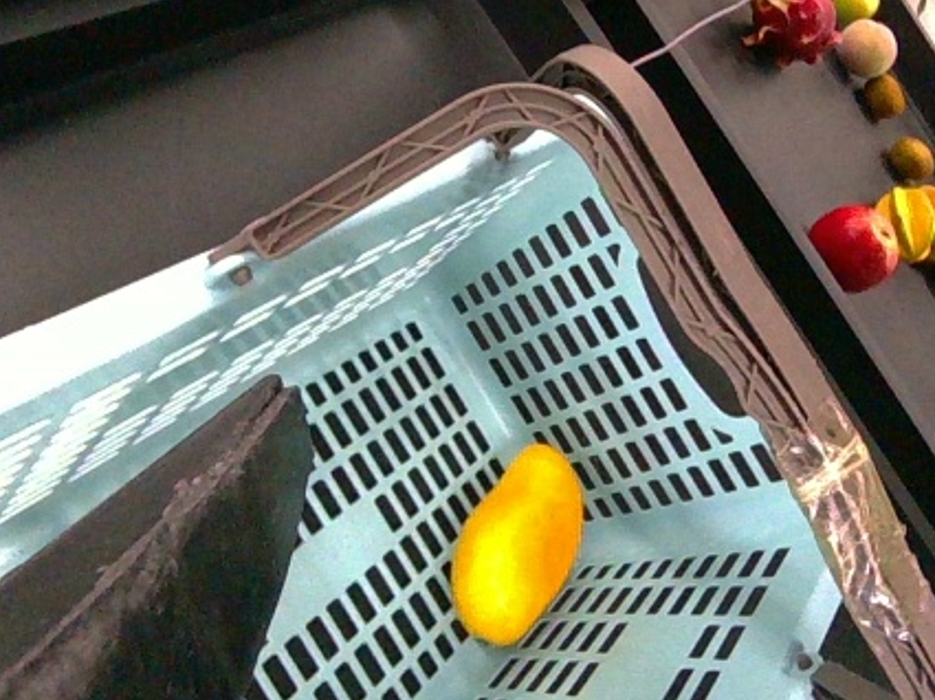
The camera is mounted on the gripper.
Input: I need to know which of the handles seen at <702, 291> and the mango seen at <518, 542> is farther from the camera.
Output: the mango
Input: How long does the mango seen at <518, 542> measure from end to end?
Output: 11.0 centimetres
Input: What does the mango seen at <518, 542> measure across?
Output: 7.0 centimetres
